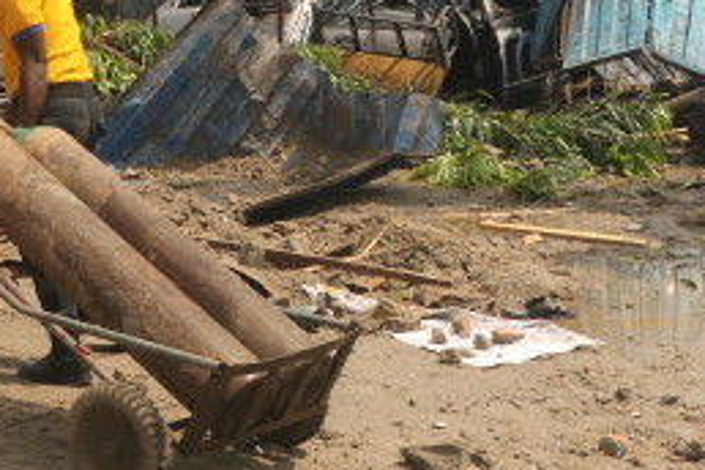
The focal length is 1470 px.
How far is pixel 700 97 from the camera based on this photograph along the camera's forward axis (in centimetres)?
1198

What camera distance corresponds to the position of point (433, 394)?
5.51 m

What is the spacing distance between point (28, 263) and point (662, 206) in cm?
539

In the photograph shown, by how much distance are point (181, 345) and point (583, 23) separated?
30.6 ft

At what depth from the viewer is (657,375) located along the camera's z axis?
590 centimetres

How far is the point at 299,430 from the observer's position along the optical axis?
4.58 meters

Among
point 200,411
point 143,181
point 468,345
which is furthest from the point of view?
point 143,181

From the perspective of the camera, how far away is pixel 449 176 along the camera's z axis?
33.0 feet

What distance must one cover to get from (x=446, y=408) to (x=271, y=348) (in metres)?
1.09

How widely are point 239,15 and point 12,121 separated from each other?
16.6 feet

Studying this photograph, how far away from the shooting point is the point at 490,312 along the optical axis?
683cm

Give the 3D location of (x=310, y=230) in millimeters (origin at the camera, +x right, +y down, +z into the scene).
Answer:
(-247, -26, 8528)

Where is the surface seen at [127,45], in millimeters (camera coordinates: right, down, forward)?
(-2203, -1855, 14210)

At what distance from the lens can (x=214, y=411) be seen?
161 inches

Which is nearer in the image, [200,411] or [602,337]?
[200,411]

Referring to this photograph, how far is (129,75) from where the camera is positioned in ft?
43.7

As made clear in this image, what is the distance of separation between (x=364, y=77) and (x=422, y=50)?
0.68 meters

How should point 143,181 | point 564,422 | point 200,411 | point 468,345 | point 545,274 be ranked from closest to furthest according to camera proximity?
1. point 200,411
2. point 564,422
3. point 468,345
4. point 545,274
5. point 143,181

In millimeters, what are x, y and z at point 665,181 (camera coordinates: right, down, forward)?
(2223, -382, 10451)

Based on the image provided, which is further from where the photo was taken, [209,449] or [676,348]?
[676,348]

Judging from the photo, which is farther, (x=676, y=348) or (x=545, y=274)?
(x=545, y=274)

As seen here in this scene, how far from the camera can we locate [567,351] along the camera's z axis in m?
6.22

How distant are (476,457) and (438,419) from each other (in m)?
0.53
